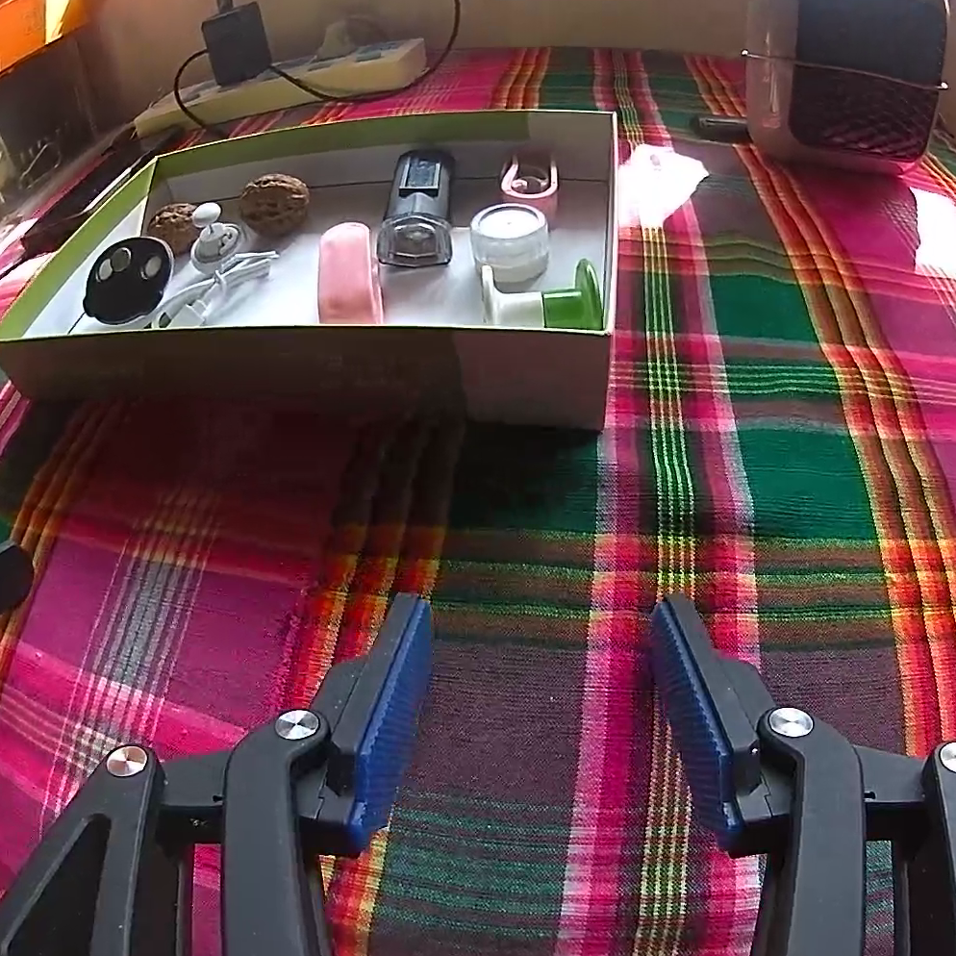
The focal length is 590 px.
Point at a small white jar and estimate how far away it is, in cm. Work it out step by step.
Location: (510, 240)
Opposite edges: (473, 254), (549, 241)
Apparent size = √((549 - 473)² + (254 - 241)²) = 77 px
Actual size ≈ 2.6 cm
Depth = focal length × actual size / apparent size = 590 × 2.6 / 77 = 19.9 cm
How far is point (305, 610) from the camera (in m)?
0.13
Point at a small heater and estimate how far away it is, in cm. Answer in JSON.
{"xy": [849, 67], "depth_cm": 21.2}
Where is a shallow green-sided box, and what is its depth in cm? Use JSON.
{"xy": [311, 375], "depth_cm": 15.3}
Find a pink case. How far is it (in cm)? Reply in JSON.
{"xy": [349, 286], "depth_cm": 16.9}
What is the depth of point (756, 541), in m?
0.14
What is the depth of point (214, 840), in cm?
6.0
